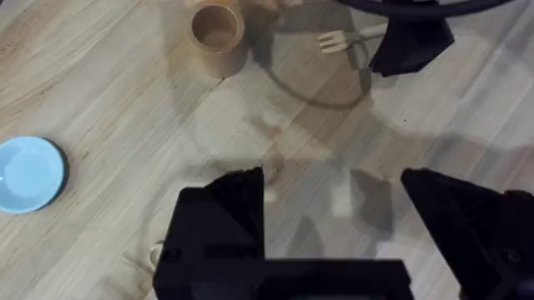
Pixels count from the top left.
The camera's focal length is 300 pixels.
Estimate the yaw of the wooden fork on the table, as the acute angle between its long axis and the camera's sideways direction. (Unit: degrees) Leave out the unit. 15
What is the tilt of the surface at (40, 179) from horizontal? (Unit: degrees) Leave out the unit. 4
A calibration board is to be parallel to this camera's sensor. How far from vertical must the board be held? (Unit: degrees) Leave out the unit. 80
